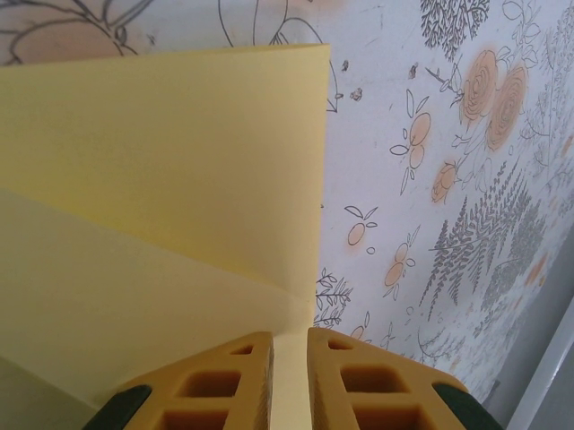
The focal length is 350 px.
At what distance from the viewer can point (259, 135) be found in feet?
0.23

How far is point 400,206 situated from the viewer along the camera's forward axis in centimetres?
13.0

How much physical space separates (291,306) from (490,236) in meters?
0.19

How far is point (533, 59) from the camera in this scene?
16.8 cm

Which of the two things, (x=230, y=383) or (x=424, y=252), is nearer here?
(x=230, y=383)

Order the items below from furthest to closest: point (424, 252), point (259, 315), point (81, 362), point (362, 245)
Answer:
point (424, 252)
point (362, 245)
point (259, 315)
point (81, 362)

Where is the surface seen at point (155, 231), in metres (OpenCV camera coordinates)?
(-0.023, 0.003, 0.063)

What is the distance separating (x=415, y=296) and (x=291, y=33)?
145 millimetres

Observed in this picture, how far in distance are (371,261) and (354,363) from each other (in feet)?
0.21

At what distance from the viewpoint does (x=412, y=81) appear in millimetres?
107

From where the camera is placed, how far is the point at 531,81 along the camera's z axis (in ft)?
0.58

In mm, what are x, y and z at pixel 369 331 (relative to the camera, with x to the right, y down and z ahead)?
(37, 50, 153)

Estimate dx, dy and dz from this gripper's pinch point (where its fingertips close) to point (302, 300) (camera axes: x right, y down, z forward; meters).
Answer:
(0.004, -0.011, 0.006)

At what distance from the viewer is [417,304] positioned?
182mm

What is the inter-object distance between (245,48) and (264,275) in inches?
1.93

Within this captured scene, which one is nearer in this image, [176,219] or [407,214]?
[176,219]

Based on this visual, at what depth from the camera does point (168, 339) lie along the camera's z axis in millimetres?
70

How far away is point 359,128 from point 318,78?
0.02m

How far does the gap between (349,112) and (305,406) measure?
0.09m

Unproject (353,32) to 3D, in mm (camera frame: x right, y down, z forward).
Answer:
(17, -43, 83)

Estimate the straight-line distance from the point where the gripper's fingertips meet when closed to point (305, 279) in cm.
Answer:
1.8

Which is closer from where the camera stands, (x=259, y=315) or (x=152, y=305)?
(x=152, y=305)

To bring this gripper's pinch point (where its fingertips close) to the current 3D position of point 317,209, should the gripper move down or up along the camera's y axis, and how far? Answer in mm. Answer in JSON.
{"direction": "up", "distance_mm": 36}

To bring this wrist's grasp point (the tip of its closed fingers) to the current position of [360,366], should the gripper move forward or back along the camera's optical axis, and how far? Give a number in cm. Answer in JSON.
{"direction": "back", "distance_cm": 2.3}

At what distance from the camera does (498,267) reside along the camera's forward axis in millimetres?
279

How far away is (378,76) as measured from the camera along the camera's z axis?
9.5 cm

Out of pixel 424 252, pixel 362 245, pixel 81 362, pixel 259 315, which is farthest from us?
pixel 424 252
